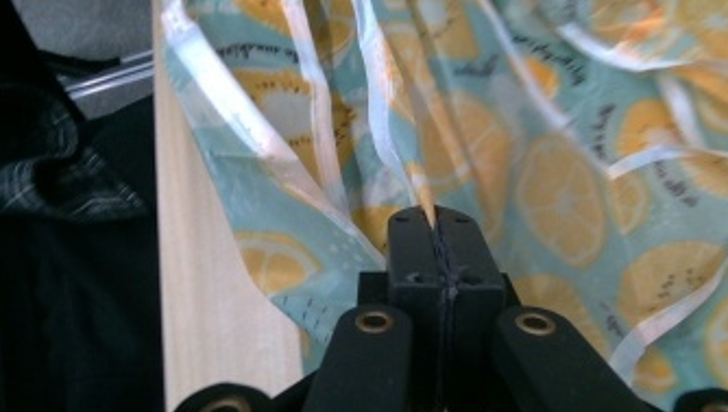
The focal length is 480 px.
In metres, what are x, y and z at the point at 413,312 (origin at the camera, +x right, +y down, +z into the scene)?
(0.008, 0.018, 0.078)

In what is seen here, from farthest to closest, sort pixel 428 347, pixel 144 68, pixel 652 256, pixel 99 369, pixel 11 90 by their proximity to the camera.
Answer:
pixel 144 68 > pixel 11 90 > pixel 99 369 > pixel 652 256 > pixel 428 347

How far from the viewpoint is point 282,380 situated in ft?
0.66

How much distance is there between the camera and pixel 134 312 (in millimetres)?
286

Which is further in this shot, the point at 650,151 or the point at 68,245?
the point at 68,245

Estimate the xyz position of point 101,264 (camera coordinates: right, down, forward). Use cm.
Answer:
(-16.1, 3.6, 29.5)

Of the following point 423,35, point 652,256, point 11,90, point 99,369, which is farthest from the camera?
point 11,90

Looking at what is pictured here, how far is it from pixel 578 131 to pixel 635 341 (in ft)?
0.29

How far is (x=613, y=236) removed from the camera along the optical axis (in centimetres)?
18.4

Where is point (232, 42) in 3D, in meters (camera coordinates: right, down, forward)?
(-0.059, -0.073, 0.215)

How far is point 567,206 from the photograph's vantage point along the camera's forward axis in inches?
7.45

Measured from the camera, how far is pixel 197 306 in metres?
0.22

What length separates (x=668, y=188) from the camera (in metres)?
0.19

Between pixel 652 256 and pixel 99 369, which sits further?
pixel 99 369

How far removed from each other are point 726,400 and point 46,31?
1.75m

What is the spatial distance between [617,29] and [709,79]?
0.152ft

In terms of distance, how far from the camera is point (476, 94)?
207 mm

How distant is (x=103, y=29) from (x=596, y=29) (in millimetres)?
1499

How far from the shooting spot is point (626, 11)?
22.6cm

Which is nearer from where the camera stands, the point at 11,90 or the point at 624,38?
the point at 624,38

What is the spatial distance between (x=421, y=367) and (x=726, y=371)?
151 millimetres

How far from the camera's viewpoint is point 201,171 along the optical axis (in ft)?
0.83

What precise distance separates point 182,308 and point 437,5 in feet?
0.60
